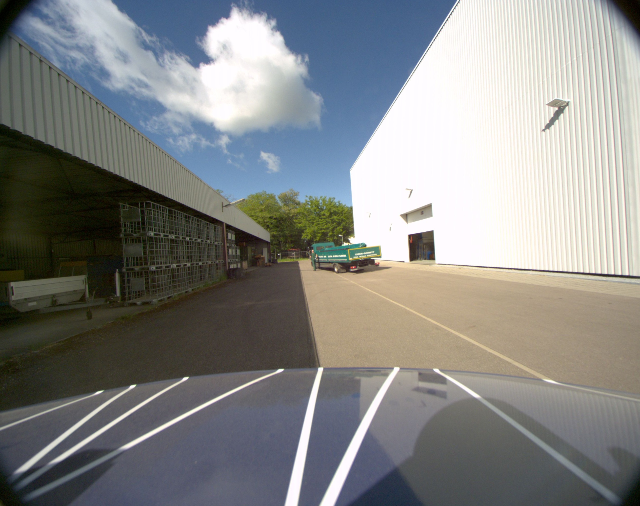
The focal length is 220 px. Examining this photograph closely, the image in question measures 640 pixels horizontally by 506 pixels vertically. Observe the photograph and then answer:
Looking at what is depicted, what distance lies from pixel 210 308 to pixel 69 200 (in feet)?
33.2

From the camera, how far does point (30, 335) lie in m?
5.35

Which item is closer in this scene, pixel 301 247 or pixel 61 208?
pixel 61 208

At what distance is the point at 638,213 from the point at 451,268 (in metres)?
7.63

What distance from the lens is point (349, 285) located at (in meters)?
11.3

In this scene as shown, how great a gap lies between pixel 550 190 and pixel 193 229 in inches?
584

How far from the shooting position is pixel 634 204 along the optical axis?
20.6 ft

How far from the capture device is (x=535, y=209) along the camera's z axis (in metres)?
8.90

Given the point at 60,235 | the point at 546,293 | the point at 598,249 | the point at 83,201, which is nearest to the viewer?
the point at 546,293

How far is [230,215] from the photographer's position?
16.8m

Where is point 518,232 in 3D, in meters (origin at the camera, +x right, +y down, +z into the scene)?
(8.48, -0.97, 9.65)

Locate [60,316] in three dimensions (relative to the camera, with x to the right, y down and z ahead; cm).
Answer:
(-651, 151, 561)

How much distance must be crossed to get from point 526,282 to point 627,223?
2866 millimetres

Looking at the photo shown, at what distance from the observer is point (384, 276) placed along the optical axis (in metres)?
13.5

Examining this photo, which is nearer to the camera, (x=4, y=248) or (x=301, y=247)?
(x=4, y=248)

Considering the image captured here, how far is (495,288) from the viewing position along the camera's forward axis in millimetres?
7702

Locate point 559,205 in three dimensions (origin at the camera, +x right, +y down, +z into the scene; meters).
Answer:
(8.58, -1.79, 8.08)

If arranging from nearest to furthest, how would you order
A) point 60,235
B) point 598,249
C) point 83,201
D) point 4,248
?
point 598,249 < point 83,201 < point 4,248 < point 60,235

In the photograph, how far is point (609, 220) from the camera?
682 cm

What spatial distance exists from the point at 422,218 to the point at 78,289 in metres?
19.5

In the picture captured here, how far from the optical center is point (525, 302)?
5.91m

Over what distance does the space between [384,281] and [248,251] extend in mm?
23435
